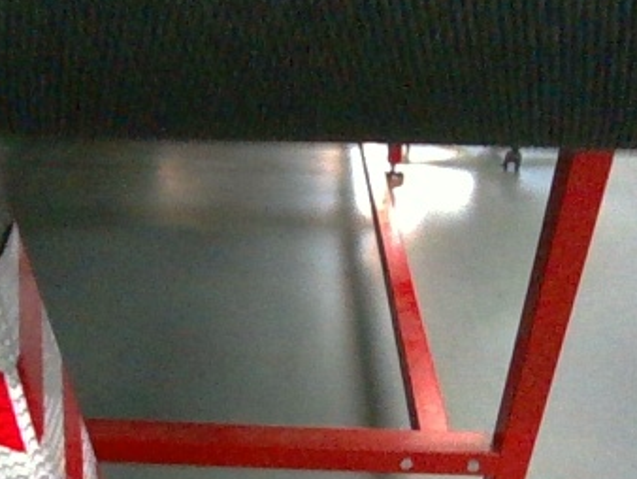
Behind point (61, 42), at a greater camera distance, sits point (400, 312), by 109.1 centimeters.
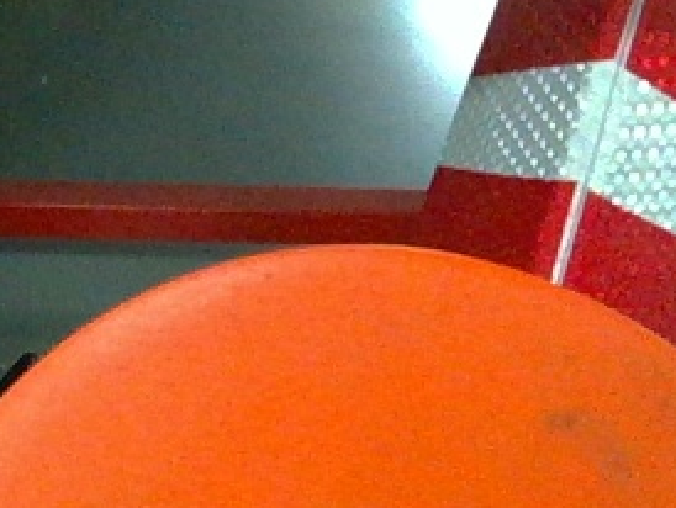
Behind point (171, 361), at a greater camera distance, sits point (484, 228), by 50.0 centimeters.
